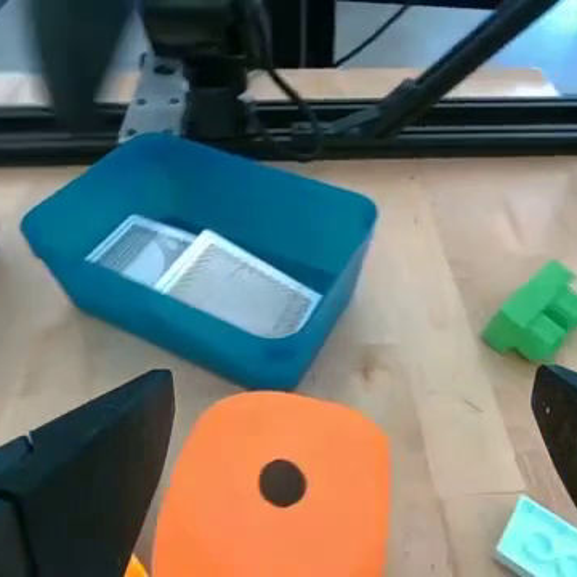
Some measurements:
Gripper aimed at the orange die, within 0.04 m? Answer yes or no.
No
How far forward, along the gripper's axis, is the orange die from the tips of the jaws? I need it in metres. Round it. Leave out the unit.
0.06
